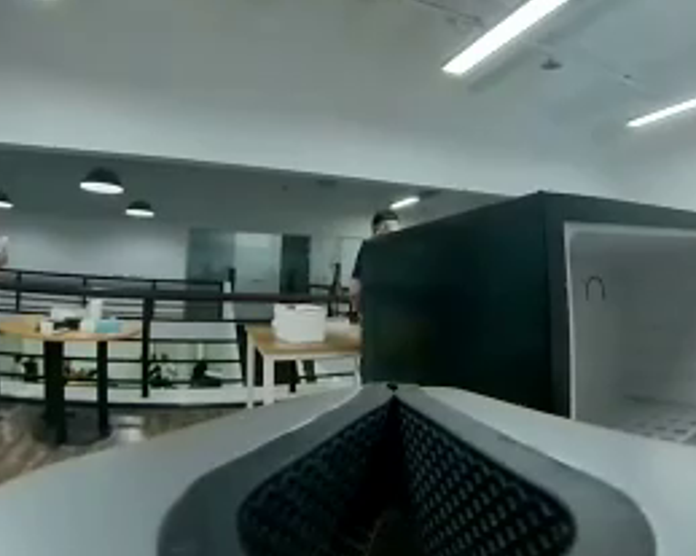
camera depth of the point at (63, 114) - 9.5 feet
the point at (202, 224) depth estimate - 15.1 feet
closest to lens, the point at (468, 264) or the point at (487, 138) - the point at (468, 264)
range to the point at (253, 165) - 11.3 feet
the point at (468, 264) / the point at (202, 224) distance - 15.3 feet
